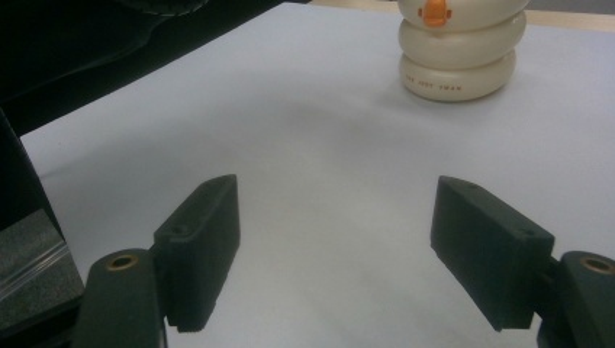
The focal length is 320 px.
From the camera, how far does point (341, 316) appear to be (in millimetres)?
174

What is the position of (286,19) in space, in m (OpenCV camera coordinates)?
(-0.035, -0.270, 0.543)

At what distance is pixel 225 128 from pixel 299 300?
21.3 centimetres

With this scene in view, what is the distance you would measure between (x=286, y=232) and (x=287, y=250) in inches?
0.58

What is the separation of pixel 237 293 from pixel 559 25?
0.481m

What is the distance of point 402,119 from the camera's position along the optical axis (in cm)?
28.7

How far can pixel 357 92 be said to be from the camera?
0.335 metres

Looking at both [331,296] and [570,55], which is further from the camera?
[570,55]

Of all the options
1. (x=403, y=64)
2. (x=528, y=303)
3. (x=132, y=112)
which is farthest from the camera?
(x=132, y=112)

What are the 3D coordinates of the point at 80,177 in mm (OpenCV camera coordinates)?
(-237, 2, 327)

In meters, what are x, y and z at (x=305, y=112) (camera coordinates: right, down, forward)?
(-0.001, -0.065, 0.327)

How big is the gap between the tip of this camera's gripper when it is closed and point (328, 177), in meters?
0.141

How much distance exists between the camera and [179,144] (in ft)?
1.098

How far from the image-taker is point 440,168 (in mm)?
235

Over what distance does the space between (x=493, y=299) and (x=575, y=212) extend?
164 mm

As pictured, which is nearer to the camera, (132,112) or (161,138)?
(161,138)

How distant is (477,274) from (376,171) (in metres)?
0.169

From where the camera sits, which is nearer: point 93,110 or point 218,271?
point 218,271

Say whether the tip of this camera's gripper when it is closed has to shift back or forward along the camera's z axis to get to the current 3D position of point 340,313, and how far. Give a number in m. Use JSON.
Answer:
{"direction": "forward", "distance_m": 0.064}

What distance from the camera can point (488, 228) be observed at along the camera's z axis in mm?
77

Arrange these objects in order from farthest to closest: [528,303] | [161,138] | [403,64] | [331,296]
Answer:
[161,138], [403,64], [331,296], [528,303]

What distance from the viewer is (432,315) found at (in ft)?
0.541

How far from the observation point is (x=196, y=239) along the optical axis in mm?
68

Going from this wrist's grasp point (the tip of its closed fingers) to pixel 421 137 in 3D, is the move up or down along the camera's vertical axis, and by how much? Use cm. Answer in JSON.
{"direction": "up", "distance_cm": 4.0}

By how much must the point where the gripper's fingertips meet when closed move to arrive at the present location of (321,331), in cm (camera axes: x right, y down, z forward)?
(-0.1, 7.7, 5.9)

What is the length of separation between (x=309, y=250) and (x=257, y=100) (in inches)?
8.49

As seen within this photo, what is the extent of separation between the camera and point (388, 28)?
435mm
